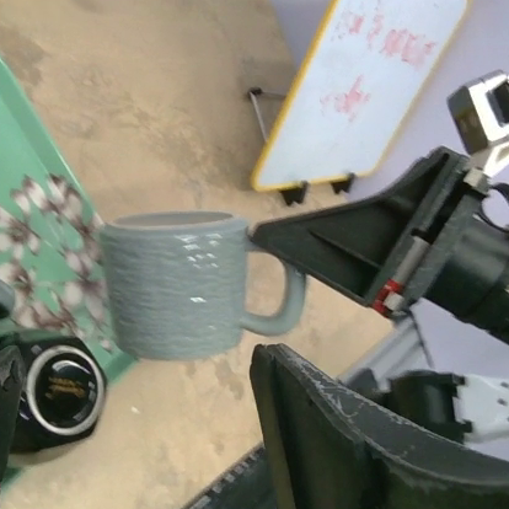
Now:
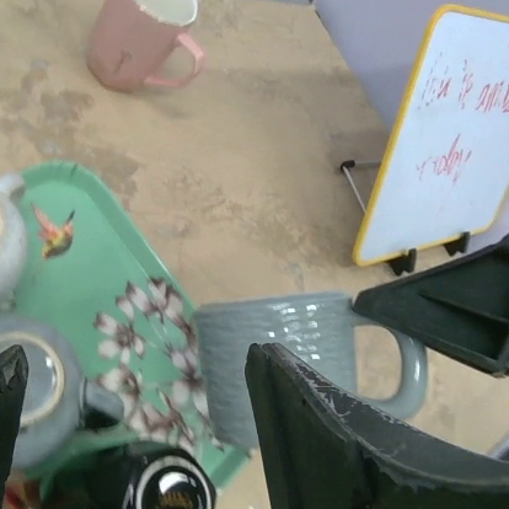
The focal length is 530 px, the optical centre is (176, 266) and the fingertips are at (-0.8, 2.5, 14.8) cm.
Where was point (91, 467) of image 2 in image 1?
out of view
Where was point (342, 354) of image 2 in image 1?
[235, 280]
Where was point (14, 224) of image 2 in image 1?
out of view
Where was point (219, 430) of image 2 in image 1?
[123, 343]
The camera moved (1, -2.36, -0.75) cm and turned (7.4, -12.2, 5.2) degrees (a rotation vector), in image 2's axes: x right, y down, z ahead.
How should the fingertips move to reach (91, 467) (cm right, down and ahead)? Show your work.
Match in image 1: out of view, so can't triangulate
Depth ≈ 31.6 cm
Right of the camera = (x − centre x) × depth ÷ focal length = (91 − 176) × 31.6 ÷ 530 = -5.1 cm
Down from the camera = (y − centre y) × depth ÷ focal length = (467 − 266) × 31.6 ÷ 530 = 12.0 cm
Offset = (right, down, depth) − fingertips = (-5.1, 12.0, 31.6) − (-0.8, 2.5, 14.8) = (-4.3, 9.5, 16.8) cm
Between the fingers? no
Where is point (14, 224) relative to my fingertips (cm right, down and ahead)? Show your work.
Match in image 1: out of view, so can't triangulate
Depth ≈ 34.5 cm
Right of the camera = (x − centre x) × depth ÷ focal length = (14 − 176) × 34.5 ÷ 530 = -10.5 cm
Down from the camera = (y − centre y) × depth ÷ focal length = (224 − 266) × 34.5 ÷ 530 = -2.7 cm
Offset = (right, down, depth) − fingertips = (-10.5, -2.7, 34.5) − (-0.8, 2.5, 14.8) = (-9.7, -5.2, 19.7) cm
Between the fingers? no
